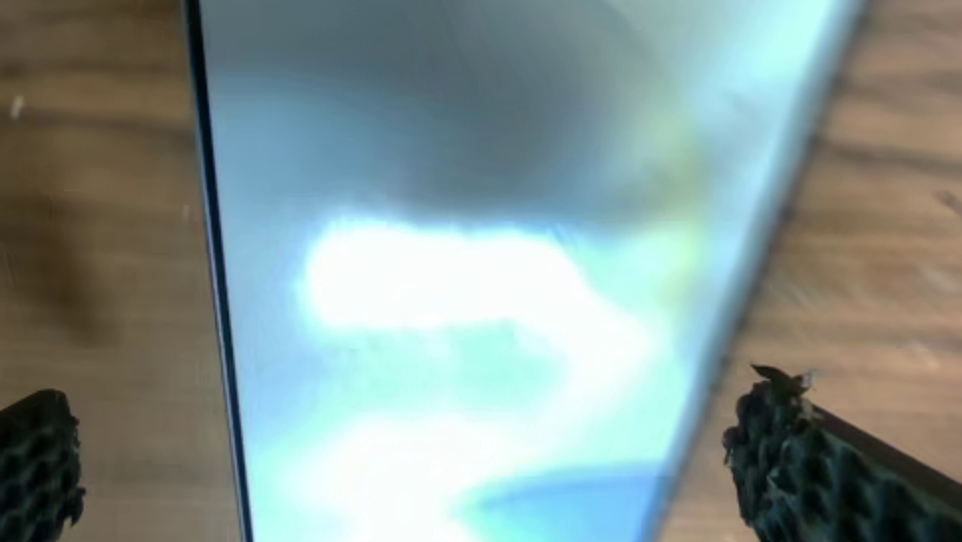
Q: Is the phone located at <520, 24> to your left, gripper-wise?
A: No
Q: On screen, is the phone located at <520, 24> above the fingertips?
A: Yes
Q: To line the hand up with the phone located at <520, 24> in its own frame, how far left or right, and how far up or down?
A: Right: 1.8 cm, up: 5.6 cm
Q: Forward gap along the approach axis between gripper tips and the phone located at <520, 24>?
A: Approximately 1.3 cm
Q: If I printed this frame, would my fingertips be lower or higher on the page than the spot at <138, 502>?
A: Higher
